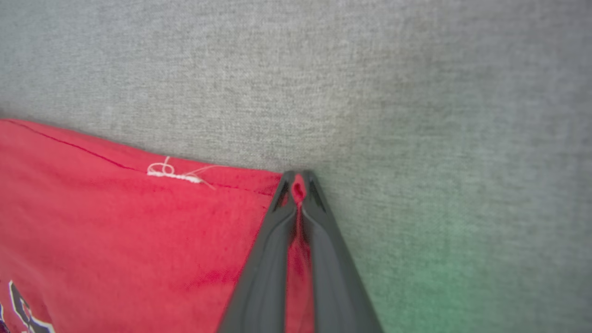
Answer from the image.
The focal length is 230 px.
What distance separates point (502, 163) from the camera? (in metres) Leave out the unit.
0.072
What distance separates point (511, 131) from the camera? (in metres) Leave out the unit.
0.071
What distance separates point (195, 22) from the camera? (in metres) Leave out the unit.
0.101
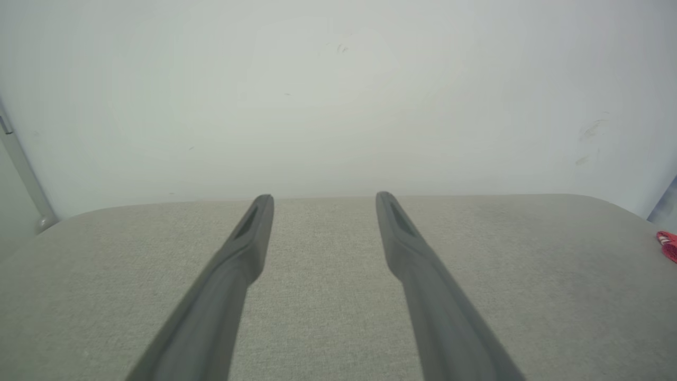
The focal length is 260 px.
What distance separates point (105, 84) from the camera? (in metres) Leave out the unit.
0.479
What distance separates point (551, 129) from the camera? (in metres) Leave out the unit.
0.667
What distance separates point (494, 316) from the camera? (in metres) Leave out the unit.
0.260
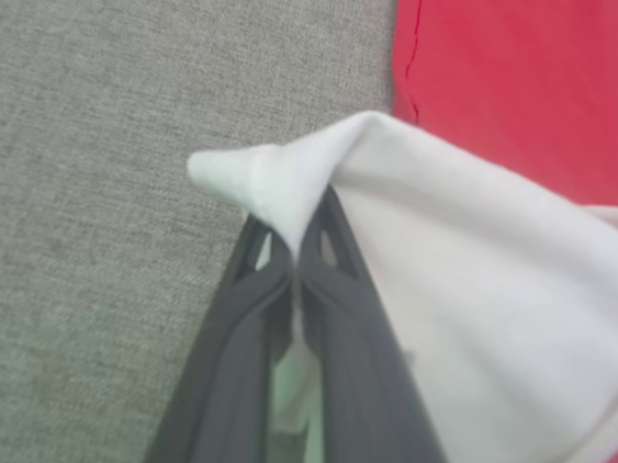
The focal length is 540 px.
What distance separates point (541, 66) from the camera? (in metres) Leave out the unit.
0.190
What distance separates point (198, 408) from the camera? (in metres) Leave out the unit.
0.063
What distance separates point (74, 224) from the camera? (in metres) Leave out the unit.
0.130
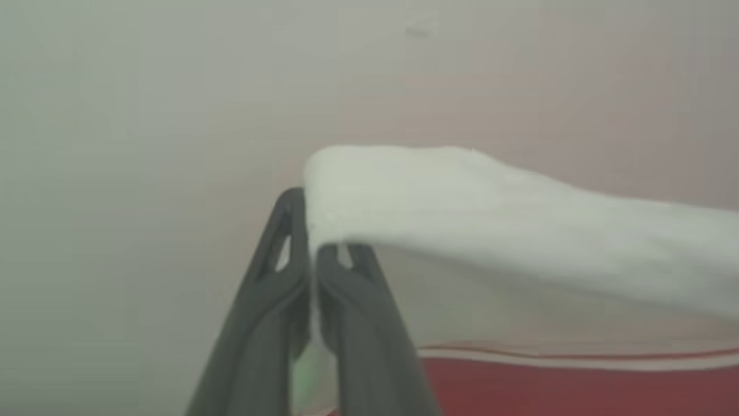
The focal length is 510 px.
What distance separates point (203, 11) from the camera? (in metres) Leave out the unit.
0.213
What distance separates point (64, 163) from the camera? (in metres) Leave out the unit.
0.249
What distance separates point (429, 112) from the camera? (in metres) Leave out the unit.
0.246
